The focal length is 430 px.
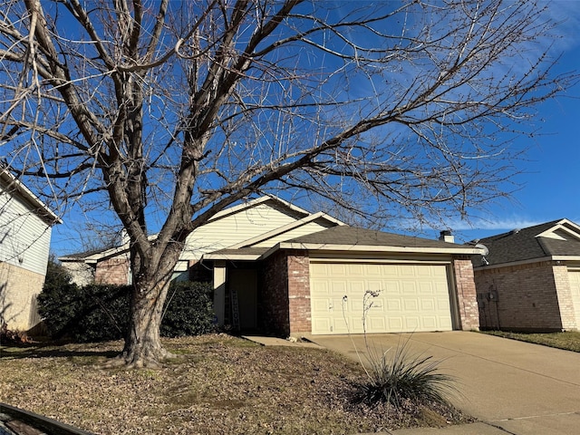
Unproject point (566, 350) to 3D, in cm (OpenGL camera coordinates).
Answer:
(663, -318, -1020)

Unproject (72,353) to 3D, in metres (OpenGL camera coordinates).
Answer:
(-4.49, -2.82, -8.81)

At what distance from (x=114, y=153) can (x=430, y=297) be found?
10512mm

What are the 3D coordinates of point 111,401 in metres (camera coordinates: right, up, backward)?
(-2.28, -2.33, -5.41)

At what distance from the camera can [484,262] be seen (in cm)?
1820

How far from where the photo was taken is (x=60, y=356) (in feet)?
28.1

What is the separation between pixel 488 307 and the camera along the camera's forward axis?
18.1 meters

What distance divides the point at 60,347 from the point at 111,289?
2178mm

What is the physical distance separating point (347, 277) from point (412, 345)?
3195 mm

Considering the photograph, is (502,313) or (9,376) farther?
(502,313)

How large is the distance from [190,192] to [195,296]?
228 inches

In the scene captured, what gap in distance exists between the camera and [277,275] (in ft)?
43.4

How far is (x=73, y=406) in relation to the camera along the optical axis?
518 cm

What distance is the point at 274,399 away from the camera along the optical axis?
5.46 m

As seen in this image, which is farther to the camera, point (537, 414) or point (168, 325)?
point (168, 325)

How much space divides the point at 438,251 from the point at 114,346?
9.69 meters

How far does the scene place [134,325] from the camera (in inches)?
286

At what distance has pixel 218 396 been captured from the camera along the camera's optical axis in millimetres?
5582

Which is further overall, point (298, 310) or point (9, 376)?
point (298, 310)

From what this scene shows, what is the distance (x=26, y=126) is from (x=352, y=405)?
16.0ft

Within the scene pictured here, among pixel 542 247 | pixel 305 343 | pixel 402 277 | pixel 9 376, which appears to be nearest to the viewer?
pixel 9 376

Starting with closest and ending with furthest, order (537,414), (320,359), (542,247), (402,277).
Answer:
(537,414), (320,359), (402,277), (542,247)

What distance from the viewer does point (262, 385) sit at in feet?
19.9
